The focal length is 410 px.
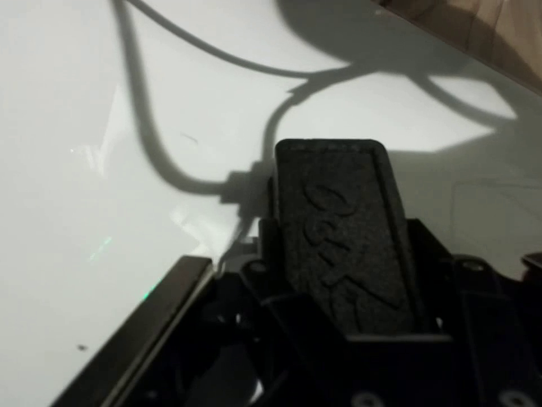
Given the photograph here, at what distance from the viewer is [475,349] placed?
85mm

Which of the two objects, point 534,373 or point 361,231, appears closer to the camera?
point 534,373

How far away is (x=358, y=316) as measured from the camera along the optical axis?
127 millimetres

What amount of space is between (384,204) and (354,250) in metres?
0.03

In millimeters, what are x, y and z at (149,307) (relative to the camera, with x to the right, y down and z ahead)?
(-30, 26, 103)

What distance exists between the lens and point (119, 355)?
3.43 inches

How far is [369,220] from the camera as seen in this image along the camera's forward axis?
0.15 m

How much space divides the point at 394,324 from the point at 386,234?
0.109ft

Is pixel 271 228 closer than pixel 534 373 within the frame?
No

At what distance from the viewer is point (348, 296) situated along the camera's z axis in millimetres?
132

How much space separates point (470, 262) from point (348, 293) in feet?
0.13

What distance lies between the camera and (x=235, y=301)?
0.12 meters

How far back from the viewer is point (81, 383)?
80 mm

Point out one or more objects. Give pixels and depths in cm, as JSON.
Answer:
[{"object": "dark grey block-shaped eraser", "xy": [335, 186], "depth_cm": 16.0}]

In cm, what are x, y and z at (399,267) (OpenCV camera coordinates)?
(4.3, 2.2, 14.0)

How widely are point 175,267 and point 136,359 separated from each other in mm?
36

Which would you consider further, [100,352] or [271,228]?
[271,228]

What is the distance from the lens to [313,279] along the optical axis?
13.4 centimetres
